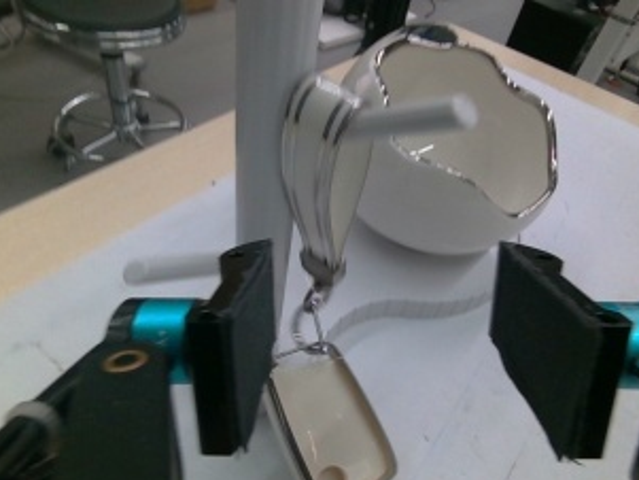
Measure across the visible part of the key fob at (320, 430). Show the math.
Real size ≈ 3.7 cm
Opposite edges: (292, 445), (370, 406)
Size in pixels = √((370 − 292)² + (445 − 406)²) = 87 px
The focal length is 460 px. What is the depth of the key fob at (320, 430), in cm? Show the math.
Distance = focal length × real size ÷ size in pixels = 460 × 3.7 ÷ 87 = 19.6 cm
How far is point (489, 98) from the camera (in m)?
0.29
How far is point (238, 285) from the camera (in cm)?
8.5
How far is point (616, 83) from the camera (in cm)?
219.7
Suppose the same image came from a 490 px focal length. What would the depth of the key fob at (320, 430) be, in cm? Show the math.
Distance = focal length × real size ÷ size in pixels = 490 × 3.7 ÷ 87 = 20.8 cm
